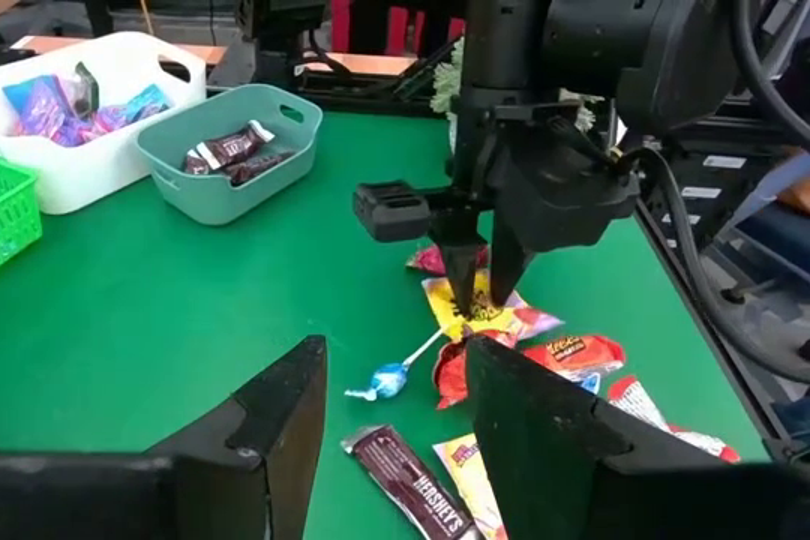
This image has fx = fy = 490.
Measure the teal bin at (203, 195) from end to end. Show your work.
Physical span: about 16.0 cm
Edge pixels: (159, 188), (321, 113)
Apparent span = sqrt((321 - 159)^2 + (188 - 113)^2) = 179 px
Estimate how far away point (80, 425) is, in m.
0.288
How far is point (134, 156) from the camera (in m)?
0.433
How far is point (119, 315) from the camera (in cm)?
34.6
